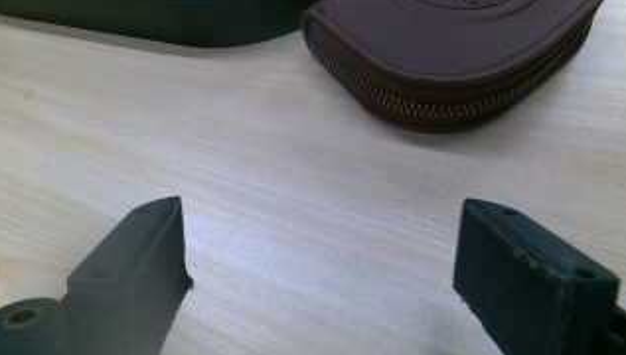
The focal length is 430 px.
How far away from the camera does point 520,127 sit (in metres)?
0.163

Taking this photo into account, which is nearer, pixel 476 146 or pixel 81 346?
pixel 81 346

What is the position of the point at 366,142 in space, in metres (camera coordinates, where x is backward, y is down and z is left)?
(-0.169, -0.013, -0.020)

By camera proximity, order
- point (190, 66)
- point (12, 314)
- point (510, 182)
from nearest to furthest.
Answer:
point (12, 314) < point (510, 182) < point (190, 66)

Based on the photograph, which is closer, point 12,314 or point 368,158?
point 12,314

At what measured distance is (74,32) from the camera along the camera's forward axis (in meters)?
0.241

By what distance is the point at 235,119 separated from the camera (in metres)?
0.186

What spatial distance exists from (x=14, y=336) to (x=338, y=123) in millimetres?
138

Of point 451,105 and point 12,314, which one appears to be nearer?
point 12,314

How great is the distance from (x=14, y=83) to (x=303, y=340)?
21.1 centimetres

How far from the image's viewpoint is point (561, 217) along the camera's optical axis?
0.467ft

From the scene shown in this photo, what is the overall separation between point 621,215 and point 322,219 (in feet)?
0.309

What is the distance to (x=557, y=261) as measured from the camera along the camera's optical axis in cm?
7.2

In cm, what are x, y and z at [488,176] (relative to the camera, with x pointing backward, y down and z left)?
(-15.4, 0.0, -6.1)

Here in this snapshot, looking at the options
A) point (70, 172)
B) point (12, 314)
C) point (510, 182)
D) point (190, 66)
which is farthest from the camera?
point (190, 66)

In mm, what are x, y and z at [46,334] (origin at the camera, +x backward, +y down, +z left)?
(-58, 23, 38)

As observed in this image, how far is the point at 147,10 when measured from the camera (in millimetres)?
207

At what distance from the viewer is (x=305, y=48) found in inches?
8.00

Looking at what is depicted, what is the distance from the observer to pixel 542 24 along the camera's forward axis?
0.154m

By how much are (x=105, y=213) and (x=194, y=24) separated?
9.8 centimetres

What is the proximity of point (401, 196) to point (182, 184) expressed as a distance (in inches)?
3.39

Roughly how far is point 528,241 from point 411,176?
0.080m

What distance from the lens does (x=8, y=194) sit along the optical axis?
0.598 feet
